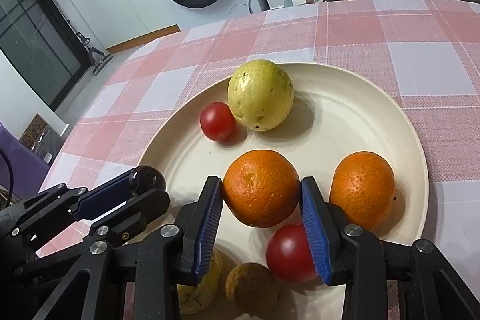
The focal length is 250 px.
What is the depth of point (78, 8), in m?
1.579
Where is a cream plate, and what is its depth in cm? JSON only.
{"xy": [341, 114], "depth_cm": 16.7}
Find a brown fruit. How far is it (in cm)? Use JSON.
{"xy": [249, 285], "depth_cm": 9.6}
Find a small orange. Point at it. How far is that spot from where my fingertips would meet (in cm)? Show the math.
Where the fingertips would meet: at (262, 192), depth ≈ 12.9 cm
Small orange: at (261, 184), depth ≈ 10.7 cm
Forward = object depth - fingertip depth = 10.7 - 12.9 = -2.2 cm
Right of the fingertips ≈ -0.1 cm
Down from the fingertips ≈ -1.0 cm
Total distance = √(forward² + right² + down²) = √((-2.2)² + (-0.1)² + (-1.0)²) = 2.4 cm
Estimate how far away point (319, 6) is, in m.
0.297
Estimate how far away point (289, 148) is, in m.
0.168
